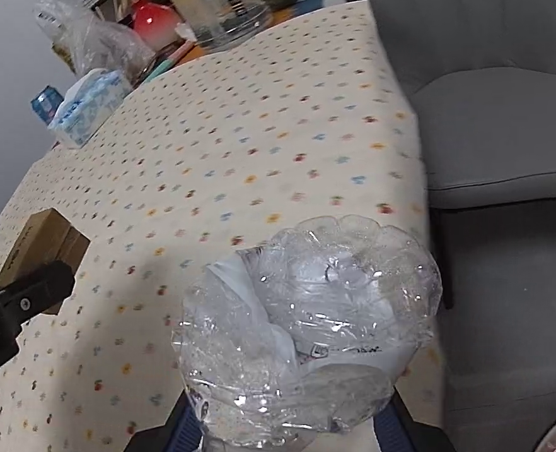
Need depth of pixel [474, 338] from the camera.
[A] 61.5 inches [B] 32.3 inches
B
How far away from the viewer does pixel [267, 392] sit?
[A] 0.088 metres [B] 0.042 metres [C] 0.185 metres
A
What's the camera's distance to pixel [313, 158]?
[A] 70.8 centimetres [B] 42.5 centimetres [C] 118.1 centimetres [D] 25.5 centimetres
D
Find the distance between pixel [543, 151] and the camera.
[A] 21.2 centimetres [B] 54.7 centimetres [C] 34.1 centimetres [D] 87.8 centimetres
B
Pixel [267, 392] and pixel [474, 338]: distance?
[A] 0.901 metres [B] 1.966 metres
A
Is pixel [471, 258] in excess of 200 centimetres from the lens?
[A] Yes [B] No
B
